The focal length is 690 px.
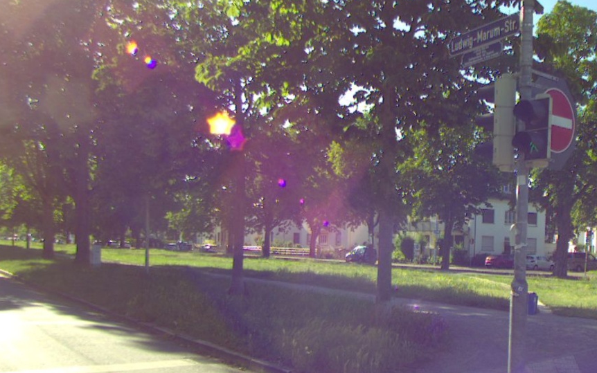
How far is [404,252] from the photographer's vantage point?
7398 cm

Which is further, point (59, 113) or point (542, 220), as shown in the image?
point (542, 220)

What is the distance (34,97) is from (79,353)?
23943 millimetres

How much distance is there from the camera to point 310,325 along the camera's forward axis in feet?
34.2

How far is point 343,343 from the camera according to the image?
8.53 metres

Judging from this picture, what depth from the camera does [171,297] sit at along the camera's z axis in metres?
16.6

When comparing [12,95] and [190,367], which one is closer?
[190,367]

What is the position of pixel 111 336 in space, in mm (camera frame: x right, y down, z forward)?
(-3075, 2408, 11572)

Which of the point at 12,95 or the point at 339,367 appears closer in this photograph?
the point at 339,367

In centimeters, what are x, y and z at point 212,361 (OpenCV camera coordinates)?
(-117, 231, 940)

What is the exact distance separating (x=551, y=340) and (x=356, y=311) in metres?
3.34

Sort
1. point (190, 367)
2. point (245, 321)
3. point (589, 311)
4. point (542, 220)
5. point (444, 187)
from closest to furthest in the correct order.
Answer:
point (190, 367), point (245, 321), point (589, 311), point (444, 187), point (542, 220)

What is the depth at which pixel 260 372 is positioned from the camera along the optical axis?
8752 mm

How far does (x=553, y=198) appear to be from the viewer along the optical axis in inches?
1485

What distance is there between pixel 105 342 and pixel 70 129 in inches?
830

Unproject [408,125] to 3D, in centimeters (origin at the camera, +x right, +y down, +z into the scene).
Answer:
(187, -98, 1159)

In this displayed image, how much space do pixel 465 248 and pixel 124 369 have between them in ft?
203

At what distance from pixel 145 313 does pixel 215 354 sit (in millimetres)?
4684

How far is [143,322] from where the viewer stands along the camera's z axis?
1381 cm

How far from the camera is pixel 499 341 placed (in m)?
9.95

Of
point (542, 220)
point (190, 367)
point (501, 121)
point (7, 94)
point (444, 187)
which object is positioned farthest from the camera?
point (542, 220)

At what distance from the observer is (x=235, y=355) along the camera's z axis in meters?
9.79

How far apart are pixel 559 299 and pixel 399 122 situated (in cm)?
806
